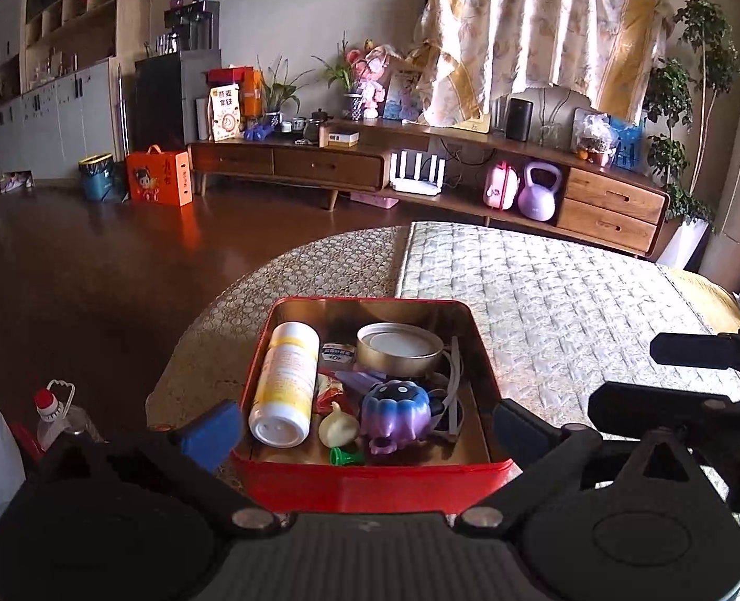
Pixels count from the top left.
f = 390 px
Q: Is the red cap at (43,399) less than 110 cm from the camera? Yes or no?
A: yes
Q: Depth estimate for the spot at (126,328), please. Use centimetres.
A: 116.9 cm
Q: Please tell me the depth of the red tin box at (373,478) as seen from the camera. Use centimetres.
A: 21.7 cm
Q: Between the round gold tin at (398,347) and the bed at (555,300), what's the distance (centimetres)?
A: 28.3 cm
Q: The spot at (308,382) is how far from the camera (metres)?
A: 0.301 m
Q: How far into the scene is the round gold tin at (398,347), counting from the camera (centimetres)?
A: 34.3 cm
